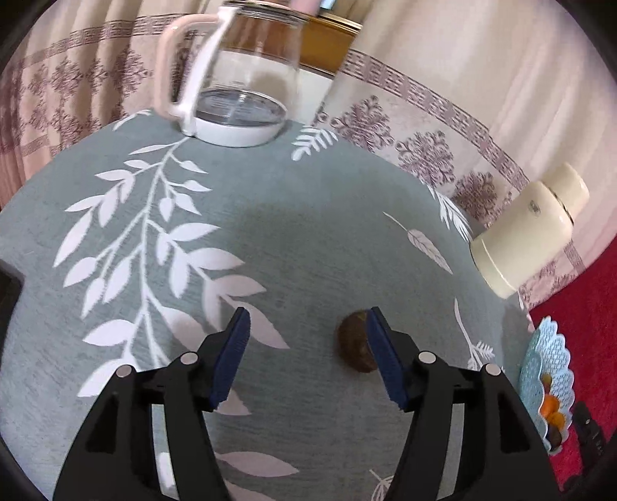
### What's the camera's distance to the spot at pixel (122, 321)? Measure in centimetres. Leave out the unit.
10.5

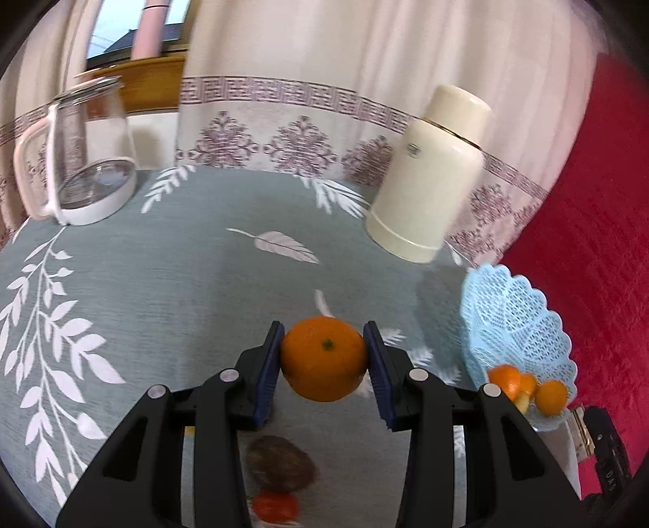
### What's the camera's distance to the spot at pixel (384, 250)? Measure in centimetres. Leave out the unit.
34.1

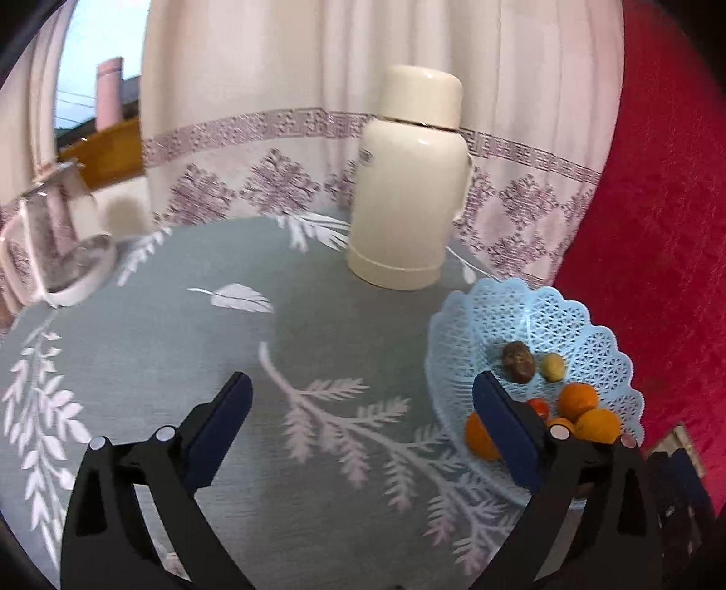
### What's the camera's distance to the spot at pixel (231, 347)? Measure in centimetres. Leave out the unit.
22.7

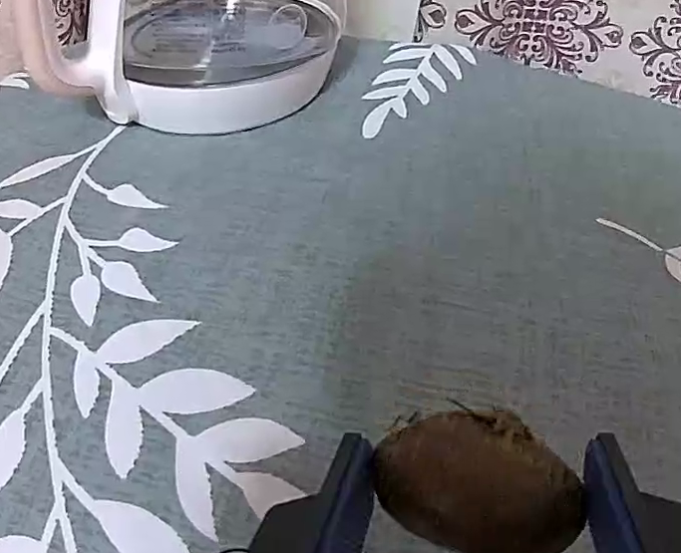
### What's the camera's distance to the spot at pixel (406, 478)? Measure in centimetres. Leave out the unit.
11.0

